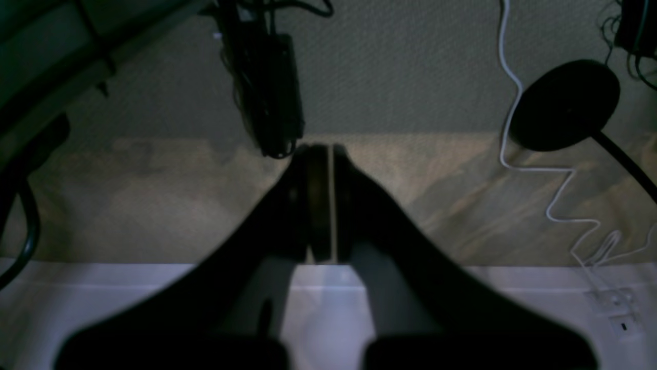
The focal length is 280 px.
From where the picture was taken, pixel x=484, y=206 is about 72.3 centimeters away.
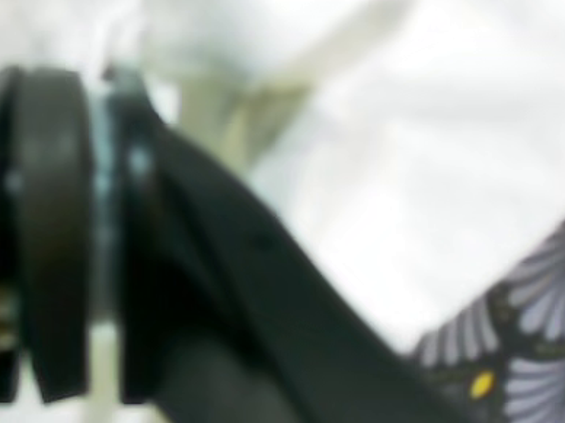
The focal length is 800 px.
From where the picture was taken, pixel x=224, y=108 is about 12.5 centimeters away.
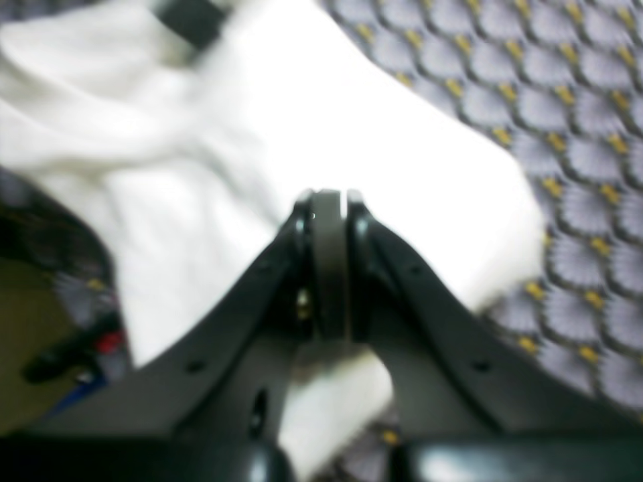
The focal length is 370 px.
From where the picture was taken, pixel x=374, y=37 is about 20.0 centimeters away.
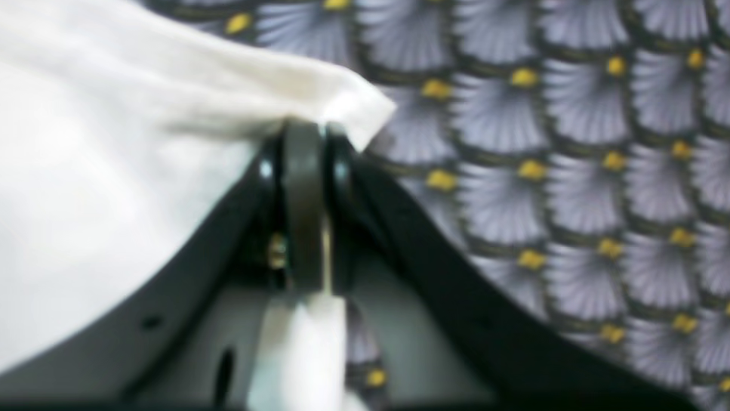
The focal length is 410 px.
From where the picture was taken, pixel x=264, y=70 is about 10.7 centimeters away.
